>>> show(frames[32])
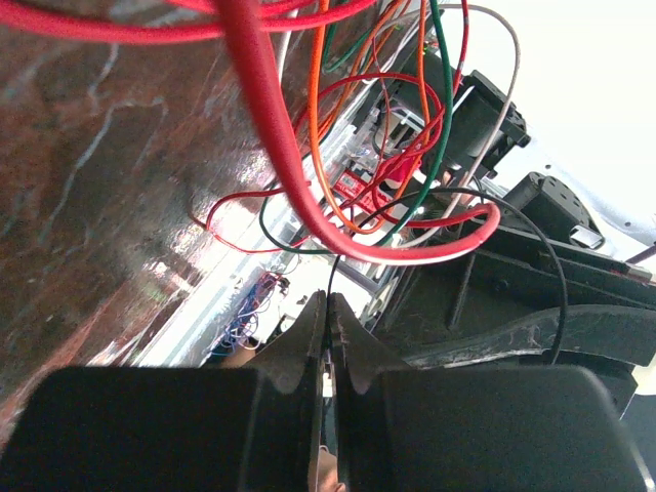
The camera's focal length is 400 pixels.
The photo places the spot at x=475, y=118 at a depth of 41 cm.
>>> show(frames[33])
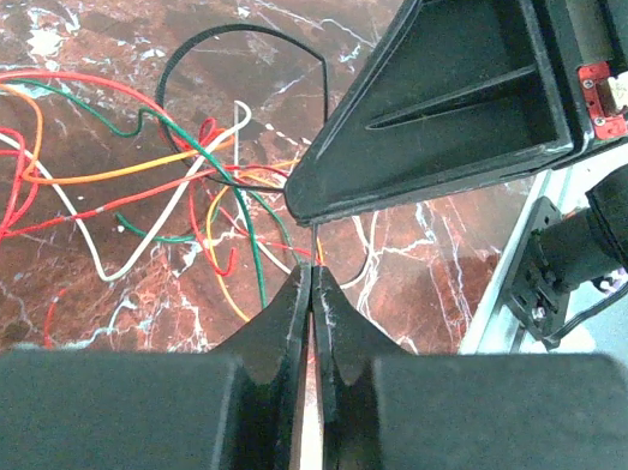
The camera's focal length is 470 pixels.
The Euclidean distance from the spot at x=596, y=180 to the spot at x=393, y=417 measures 75 cm.
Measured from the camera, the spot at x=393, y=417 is 3 cm away.
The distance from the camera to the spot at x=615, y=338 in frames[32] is 15 cm.
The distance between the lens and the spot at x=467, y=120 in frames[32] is 41 cm.
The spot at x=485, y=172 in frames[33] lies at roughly 13 cm from the camera.
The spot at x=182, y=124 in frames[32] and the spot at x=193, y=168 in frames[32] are 2 cm apart.
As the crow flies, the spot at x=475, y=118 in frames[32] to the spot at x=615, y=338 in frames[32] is 31 cm.
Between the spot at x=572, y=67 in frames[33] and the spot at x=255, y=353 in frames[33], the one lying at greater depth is the spot at x=572, y=67 in frames[33].
